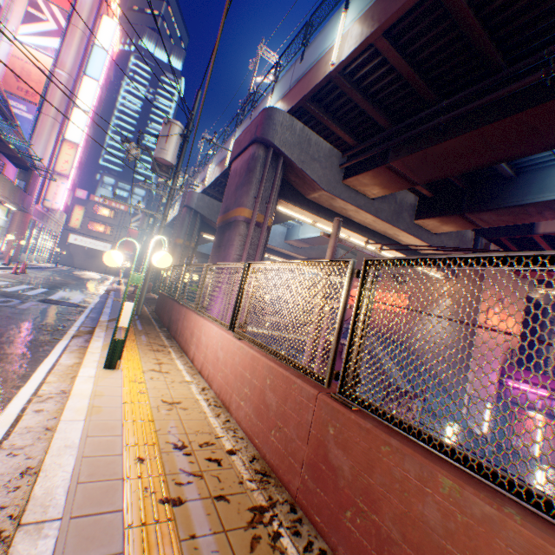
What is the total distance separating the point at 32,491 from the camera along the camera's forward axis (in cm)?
202

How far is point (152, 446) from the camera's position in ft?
9.38

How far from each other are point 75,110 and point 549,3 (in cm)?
3527

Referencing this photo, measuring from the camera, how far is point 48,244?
1378 inches

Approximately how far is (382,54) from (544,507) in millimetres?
10150

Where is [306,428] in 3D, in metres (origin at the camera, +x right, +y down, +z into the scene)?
(0.27, 1.40, 2.57)

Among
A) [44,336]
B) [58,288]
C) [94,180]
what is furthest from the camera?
[94,180]

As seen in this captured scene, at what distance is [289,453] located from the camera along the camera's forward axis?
2695 millimetres

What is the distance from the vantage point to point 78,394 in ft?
11.8

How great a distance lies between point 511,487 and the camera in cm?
131

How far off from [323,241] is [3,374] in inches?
869

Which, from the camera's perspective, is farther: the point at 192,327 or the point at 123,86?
the point at 123,86

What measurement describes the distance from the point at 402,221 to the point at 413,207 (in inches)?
47.1

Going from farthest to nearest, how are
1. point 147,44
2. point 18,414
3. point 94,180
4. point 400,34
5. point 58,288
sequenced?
point 147,44 > point 94,180 > point 58,288 > point 400,34 > point 18,414

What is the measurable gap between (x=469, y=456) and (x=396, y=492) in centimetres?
57

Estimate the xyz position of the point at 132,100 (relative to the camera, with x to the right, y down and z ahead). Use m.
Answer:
(-39.13, -47.77, 74.75)

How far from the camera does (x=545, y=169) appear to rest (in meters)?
10.9

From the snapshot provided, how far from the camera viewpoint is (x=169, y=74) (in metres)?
79.1

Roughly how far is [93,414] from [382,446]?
316cm

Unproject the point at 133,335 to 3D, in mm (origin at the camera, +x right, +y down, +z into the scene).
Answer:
(-3873, 1556, 7488)

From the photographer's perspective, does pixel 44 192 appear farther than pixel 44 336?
Yes

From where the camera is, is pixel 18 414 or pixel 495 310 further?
pixel 495 310

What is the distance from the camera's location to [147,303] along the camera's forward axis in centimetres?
1546
